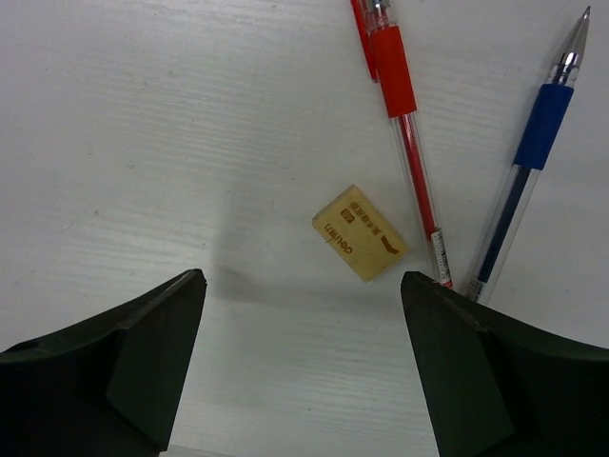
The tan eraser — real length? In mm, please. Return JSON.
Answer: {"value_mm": 34}
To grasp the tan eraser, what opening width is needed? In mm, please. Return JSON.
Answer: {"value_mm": 22}
